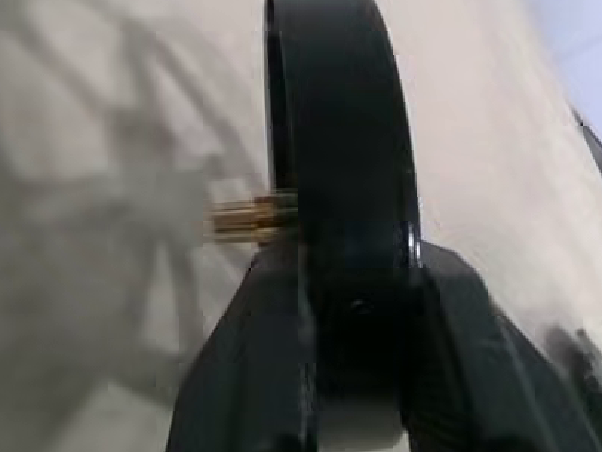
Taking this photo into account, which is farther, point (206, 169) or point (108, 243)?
point (206, 169)

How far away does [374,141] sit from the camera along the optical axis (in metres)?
0.077

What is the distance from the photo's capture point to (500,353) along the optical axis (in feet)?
0.212

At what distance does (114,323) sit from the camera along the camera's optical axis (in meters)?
0.111

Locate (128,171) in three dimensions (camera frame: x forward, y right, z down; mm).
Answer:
(129, -38, -12)

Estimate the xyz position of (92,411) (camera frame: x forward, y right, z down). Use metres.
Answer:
(0.100, -0.035, 0.031)

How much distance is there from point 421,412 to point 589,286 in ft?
1.336

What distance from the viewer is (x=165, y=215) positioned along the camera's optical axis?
132 mm

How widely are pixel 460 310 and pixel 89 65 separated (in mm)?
103

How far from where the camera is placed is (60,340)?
3.97 inches

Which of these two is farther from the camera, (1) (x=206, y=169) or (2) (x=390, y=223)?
(1) (x=206, y=169)

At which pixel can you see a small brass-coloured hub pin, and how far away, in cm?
[255, 215], 10.9 cm

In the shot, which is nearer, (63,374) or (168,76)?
(63,374)

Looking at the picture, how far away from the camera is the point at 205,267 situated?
13.5 centimetres

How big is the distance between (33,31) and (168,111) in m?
0.036

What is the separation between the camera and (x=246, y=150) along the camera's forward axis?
0.166 m

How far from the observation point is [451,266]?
0.262 feet
